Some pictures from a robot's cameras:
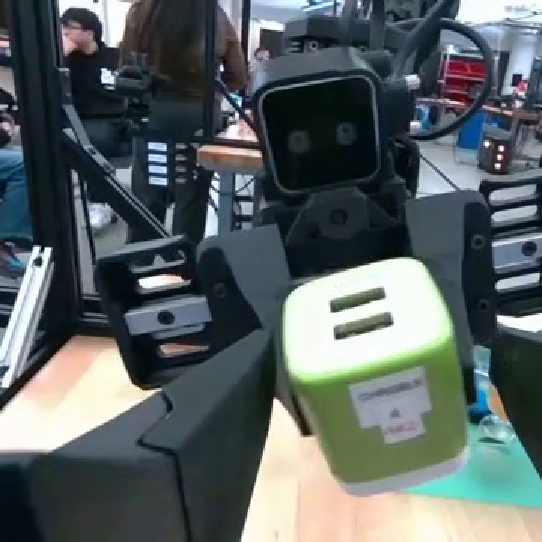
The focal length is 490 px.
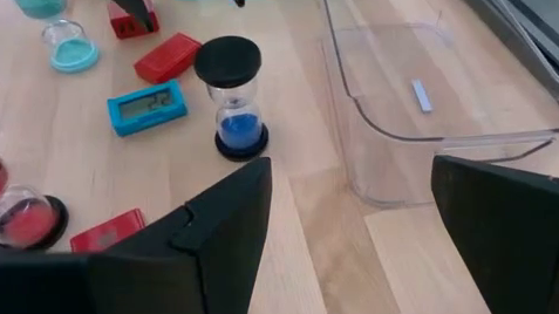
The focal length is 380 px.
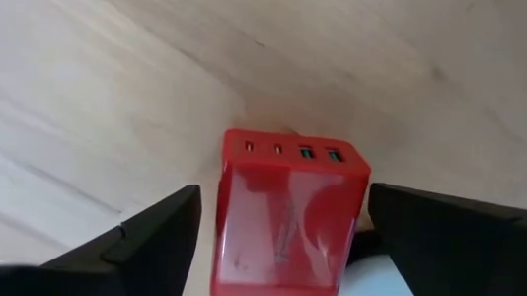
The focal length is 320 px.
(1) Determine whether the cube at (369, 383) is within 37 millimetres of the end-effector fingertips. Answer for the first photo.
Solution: Yes.
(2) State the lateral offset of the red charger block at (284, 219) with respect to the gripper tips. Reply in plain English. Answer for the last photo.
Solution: The TCP must translate sideways to align with the red charger block at (284, 219), by 3 millimetres left.
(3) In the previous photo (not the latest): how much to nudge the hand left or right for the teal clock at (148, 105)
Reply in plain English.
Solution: With respect to the gripper tips, the lateral displacement of the teal clock at (148, 105) is 167 millimetres left.
